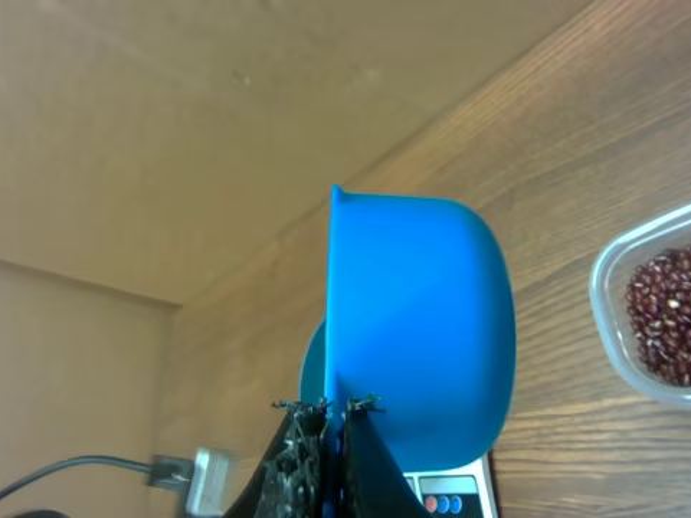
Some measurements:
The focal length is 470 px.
point 652,324 camera range (centimeters)	31.0
farther target (point 111,105, point 681,213)	point 111,105
point 500,85 compared to point 62,335, nearer	point 500,85
depth at point 470,23 (centimeters)	48.5
point 500,85 distance from point 681,213 (centimeters)	29.4
point 441,33 depth estimate (centimeters)	49.5
